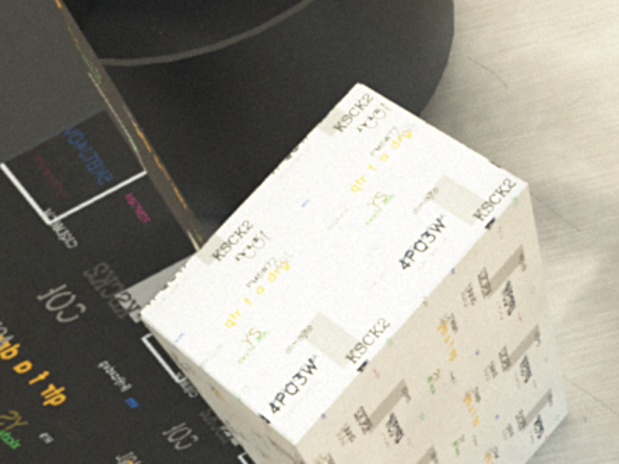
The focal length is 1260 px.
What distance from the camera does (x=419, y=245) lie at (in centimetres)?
34.5

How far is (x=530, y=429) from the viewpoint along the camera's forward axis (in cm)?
46.2

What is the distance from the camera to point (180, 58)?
47.0cm

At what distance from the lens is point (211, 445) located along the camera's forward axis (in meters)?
0.481

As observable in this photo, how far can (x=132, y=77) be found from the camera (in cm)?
48.1

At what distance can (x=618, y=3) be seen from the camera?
57.7 centimetres

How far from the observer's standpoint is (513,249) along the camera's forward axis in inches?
14.32

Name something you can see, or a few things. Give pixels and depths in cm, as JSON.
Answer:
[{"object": "box", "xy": [375, 334], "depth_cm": 33.4}]

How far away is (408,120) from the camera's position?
1.202ft

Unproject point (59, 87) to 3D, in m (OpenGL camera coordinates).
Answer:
(-0.065, 0.038, -0.326)
